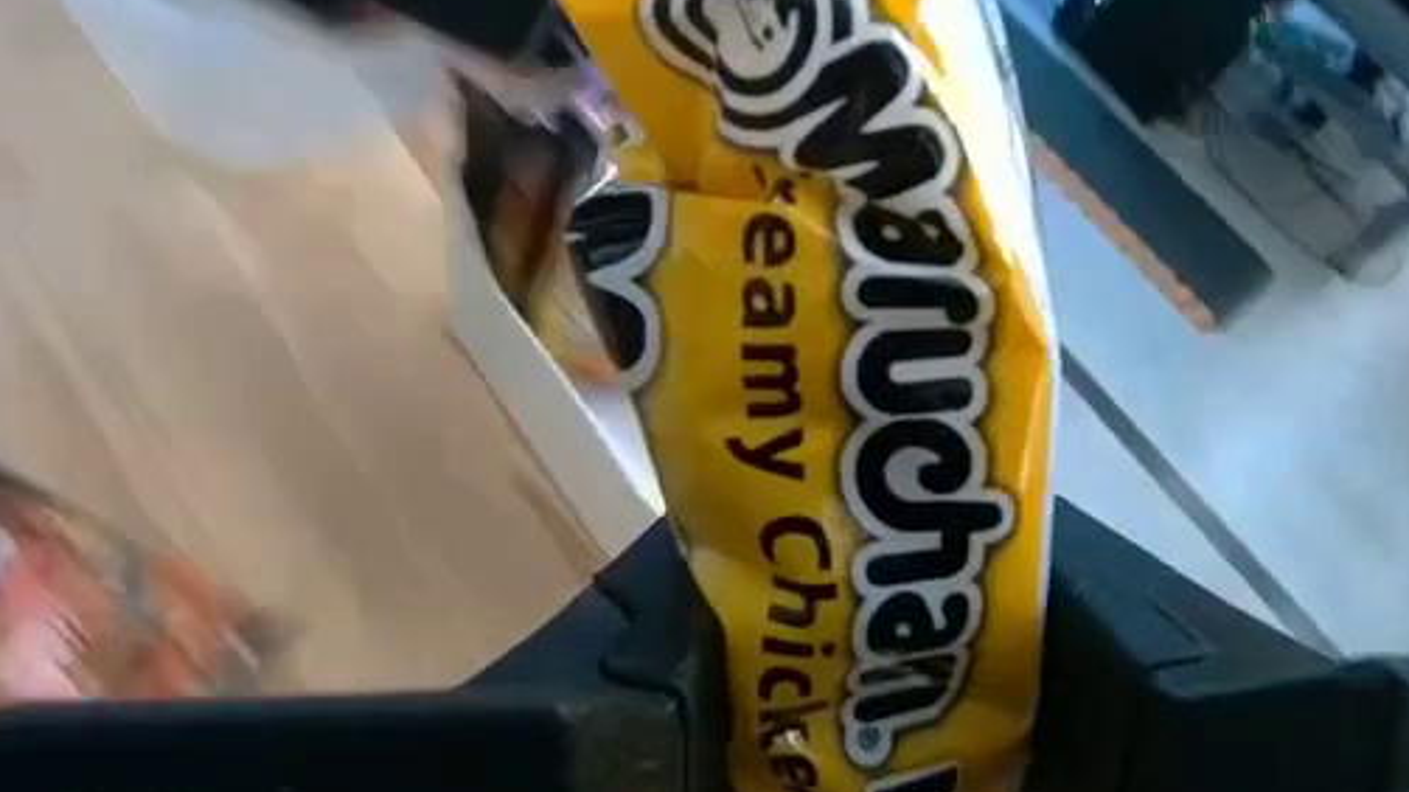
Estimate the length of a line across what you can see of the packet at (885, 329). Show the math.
Physical span ≈ 3.1 cm
Endpoints: (623, 369), (1045, 305)
Span in the image = √((1045 - 623)² + (369 - 305)²) = 427 px
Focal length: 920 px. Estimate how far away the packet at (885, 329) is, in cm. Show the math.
Distance from the camera = focal length × physical span / span in the image = 920 × 3.1 / 427 = 6.7 cm
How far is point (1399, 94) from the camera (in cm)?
293.0
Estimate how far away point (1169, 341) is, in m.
2.094
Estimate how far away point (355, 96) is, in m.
0.411
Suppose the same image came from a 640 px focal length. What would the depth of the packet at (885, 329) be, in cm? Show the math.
Distance from the camera = focal length × physical span / span in the image = 640 × 3.1 / 427 = 4.6 cm
